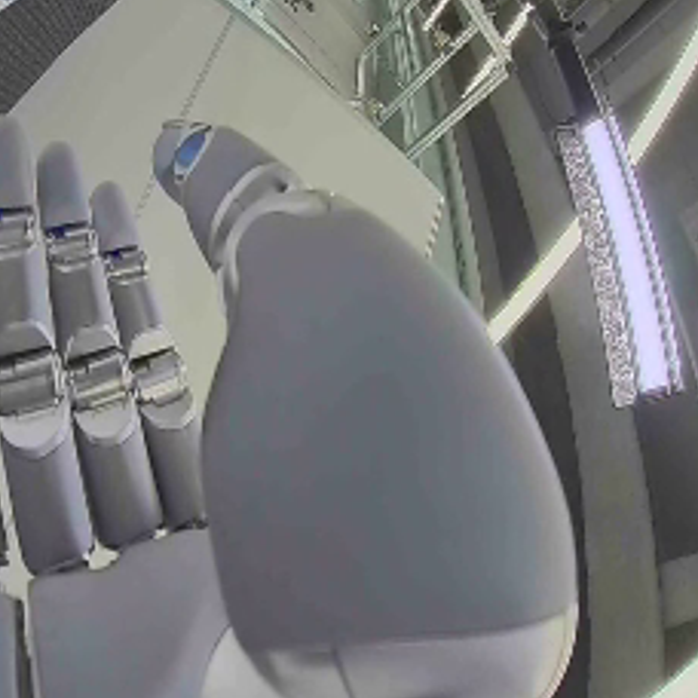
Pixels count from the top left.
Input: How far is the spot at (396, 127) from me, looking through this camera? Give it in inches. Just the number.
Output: 98.4
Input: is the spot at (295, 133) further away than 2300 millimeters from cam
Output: No
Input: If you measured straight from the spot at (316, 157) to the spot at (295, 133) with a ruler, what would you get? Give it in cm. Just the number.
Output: 8.5
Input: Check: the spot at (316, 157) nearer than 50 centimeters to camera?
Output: No
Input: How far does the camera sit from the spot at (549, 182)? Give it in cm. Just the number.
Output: 227.0
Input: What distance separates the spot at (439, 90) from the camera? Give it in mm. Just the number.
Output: 2677
